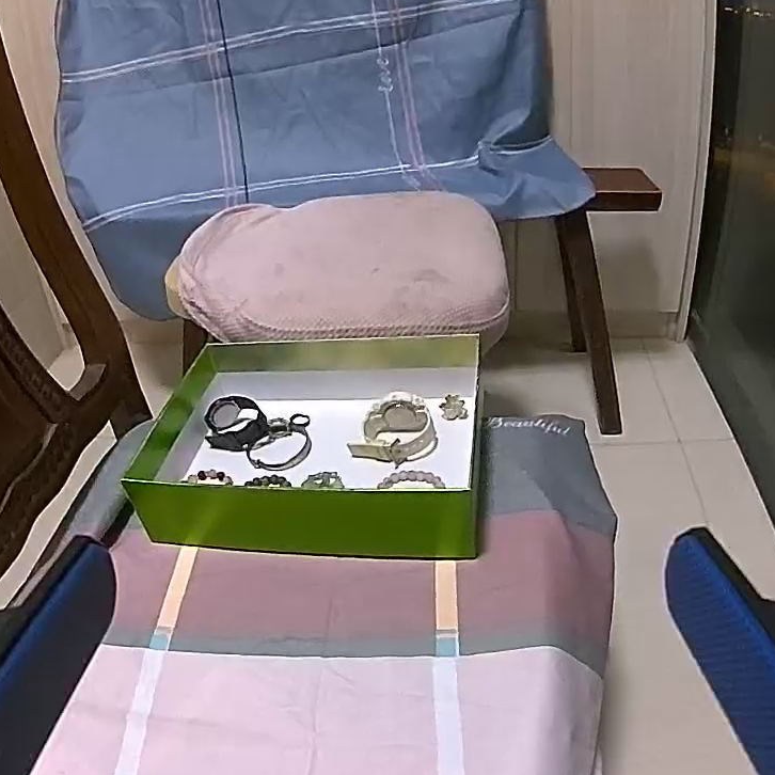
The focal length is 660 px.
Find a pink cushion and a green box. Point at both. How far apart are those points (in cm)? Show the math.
Pink cushion: at (343, 279), depth ≈ 72.1 cm
Green box: at (300, 513), depth ≈ 46.4 cm
Offset in the image plane ≈ 19.8 cm
Depth offset = 72.1 - 46.4 = 25.7 cm
Distance = sqrt(offset in the image plane^2 + depth offset^2) = sqrt(19.8^2 + 25.7^2) = 32.4 cm
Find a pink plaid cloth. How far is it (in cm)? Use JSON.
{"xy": [321, 706], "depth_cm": 37.7}
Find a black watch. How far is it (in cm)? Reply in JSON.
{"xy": [236, 420], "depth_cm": 63.4}
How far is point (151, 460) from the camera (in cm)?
52.7
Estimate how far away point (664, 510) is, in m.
1.033
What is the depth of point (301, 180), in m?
1.168
